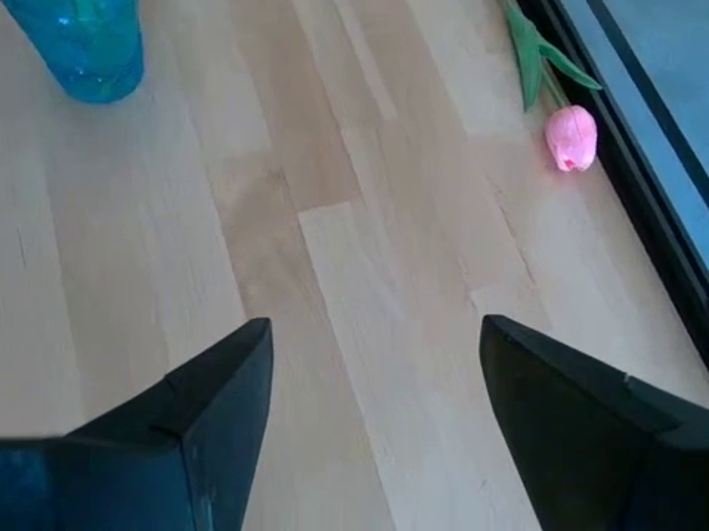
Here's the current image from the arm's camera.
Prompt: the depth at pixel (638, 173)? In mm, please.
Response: 366 millimetres.

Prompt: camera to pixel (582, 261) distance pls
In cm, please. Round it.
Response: 34 centimetres.

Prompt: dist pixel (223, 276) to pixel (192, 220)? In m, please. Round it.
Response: 0.04 metres.

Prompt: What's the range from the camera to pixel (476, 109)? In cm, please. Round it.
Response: 37 centimetres.

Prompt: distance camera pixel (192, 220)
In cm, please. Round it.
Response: 29 centimetres.

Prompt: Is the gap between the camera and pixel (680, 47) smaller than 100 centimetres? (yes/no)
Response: No.

